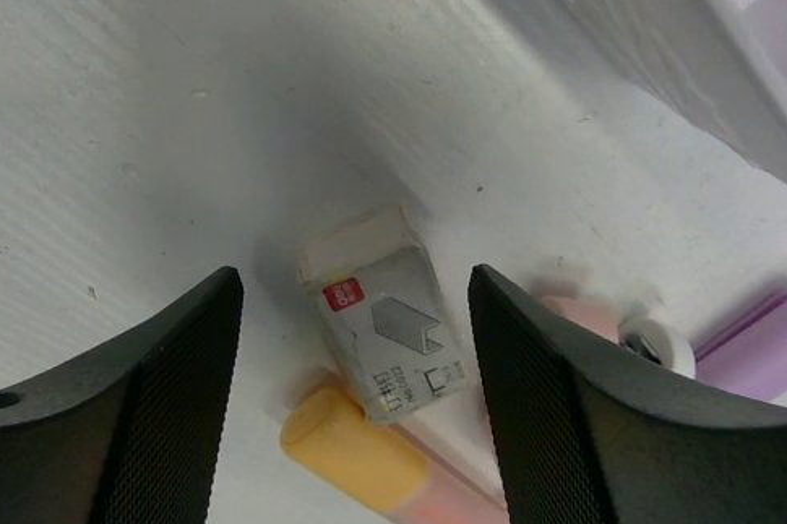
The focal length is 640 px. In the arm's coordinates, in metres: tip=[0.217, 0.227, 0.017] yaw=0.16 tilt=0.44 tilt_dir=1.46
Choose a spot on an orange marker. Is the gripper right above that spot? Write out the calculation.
Orange marker: pixel (372, 461)
Going straight down, the gripper lands at: (351, 251)
Offset right in the image ≈ 0.005 m
Offset up in the image ≈ -0.065 m
Image right, in the arm's axes = (cos(yaw), sin(yaw)) = (cos(0.16), sin(0.16)) = (0.987, 0.159)
Image up, in the arm's axes = (-sin(yaw), cos(yaw)) = (-0.159, 0.987)
Move = offset right × image right + offset up × image up = 0.005 × (0.987, 0.159) + (-0.065) × (-0.159, 0.987) = (0.015, -0.063) m
Target = tip + move = (0.217, 0.227) + (0.015, -0.063) = (0.232, 0.164) m
Distance to move = √(0.015² + (-0.063)²) = 0.065 m
Lined up (within 0.02 m)? 0.065 ≥ 0.02, so no
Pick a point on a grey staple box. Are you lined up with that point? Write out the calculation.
Grey staple box: pixel (388, 333)
Going straight down, the gripper lands at: (351, 251)
Offset right in the image ≈ 0.009 m
Offset up in the image ≈ -0.021 m
Image right, in the arm's axes = (cos(yaw), sin(yaw)) = (cos(0.16), sin(0.16)) = (0.987, 0.159)
Image up, in the arm's axes = (-sin(yaw), cos(yaw)) = (-0.159, 0.987)
Move = offset right × image right + offset up × image up = 0.009 × (0.987, 0.159) + (-0.021) × (-0.159, 0.987) = (0.012, -0.019) m
Target = tip + move = (0.217, 0.227) + (0.012, -0.019) = (0.229, 0.208) m
Distance to move = √(0.012² + (-0.019)²) = 0.022 m
Lined up (within 0.02 m)? 0.022 ≥ 0.02, so no
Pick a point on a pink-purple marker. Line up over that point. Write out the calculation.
Pink-purple marker: pixel (778, 339)
Going straight down, the gripper lands at: (351, 251)
Offset right in the image ≈ 0.123 m
Offset up in the image ≈ -0.038 m
Image right, in the arm's axes = (cos(yaw), sin(yaw)) = (cos(0.16), sin(0.16)) = (0.987, 0.159)
Image up, in the arm's axes = (-sin(yaw), cos(yaw)) = (-0.159, 0.987)
Move = offset right × image right + offset up × image up = 0.123 × (0.987, 0.159) + (-0.038) × (-0.159, 0.987) = (0.127, -0.018) m
Target = tip + move = (0.217, 0.227) + (0.127, -0.018) = (0.344, 0.209) m
Distance to move = √(0.127² + (-0.018)²) = 0.128 m
Already lined up (within 0.02 m)? 0.128 ≥ 0.02, so no
